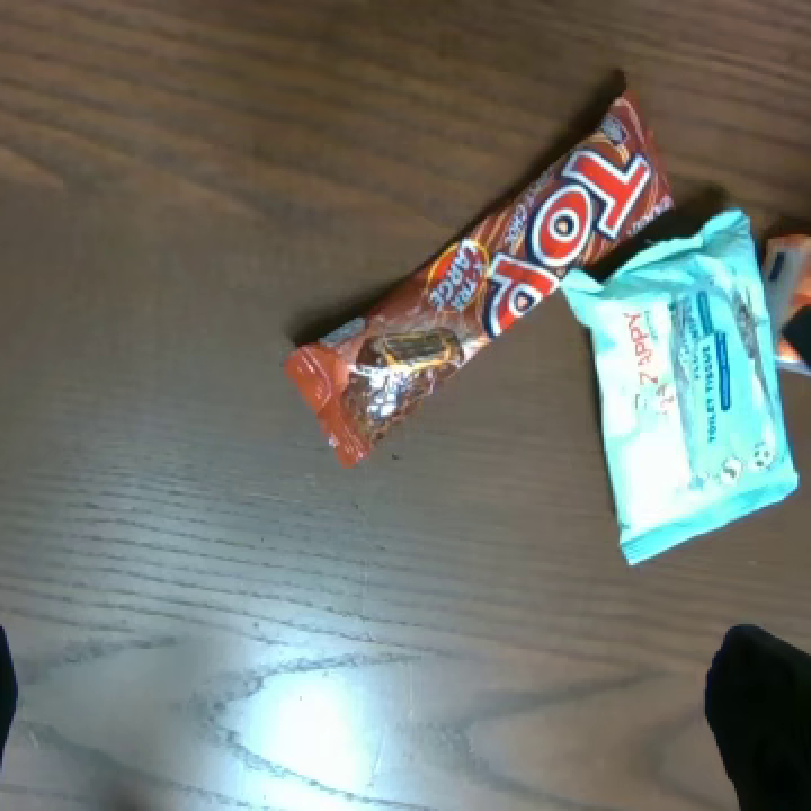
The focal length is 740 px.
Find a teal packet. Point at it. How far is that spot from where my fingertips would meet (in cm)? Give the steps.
Where the fingertips would meet: pixel (350, 666), depth ≈ 9.5 cm
Teal packet: pixel (674, 316), depth ≈ 27.9 cm
Forward = object depth - fingertip depth = 27.9 - 9.5 = 18.4 cm
Right of the fingertips ≈ 12.2 cm
Down from the fingertips ≈ -6.8 cm
Straight-line distance = √(forward² + right² + down²) = √(18.4² + 12.2² + (-6.8)²) = 23.1 cm
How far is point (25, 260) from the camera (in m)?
0.286
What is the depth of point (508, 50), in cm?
29.3
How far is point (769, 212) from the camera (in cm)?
31.4
